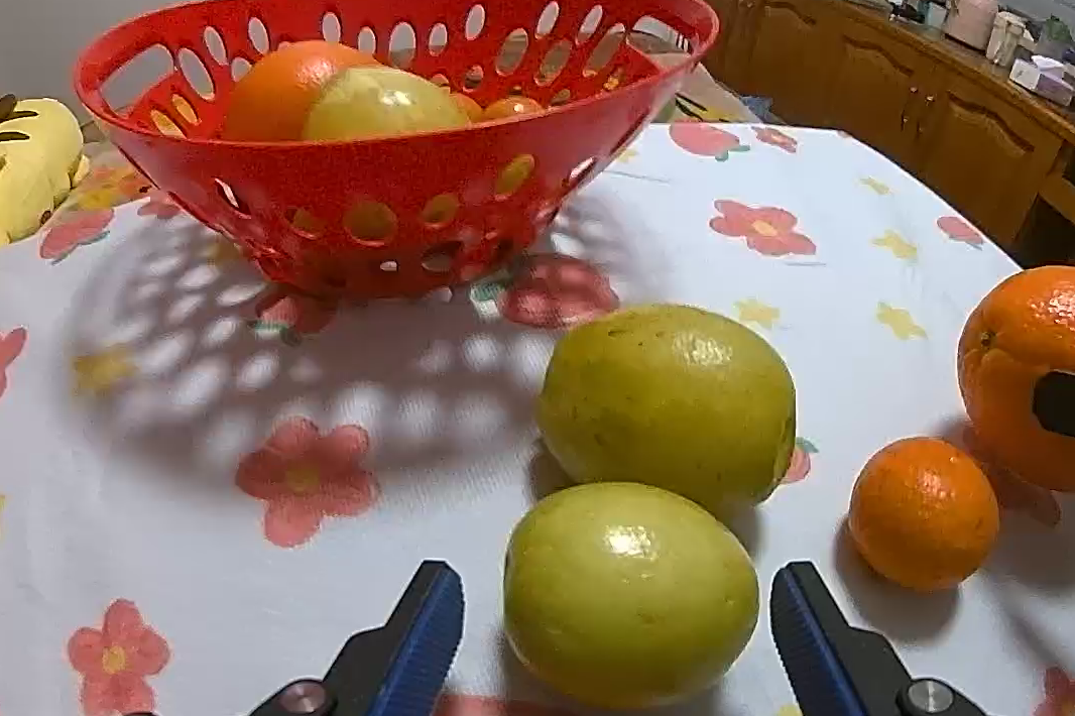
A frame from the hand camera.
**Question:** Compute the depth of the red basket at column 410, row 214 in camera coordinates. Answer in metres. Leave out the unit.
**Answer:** 0.154

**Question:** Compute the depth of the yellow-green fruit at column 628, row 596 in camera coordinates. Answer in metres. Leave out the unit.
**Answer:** 0.108

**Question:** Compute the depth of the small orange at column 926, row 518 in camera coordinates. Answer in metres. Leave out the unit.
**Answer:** 0.145

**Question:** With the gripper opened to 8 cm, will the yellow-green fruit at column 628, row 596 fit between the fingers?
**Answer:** Yes.

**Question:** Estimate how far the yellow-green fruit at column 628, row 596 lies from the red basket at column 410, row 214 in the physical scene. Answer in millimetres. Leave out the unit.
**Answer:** 113

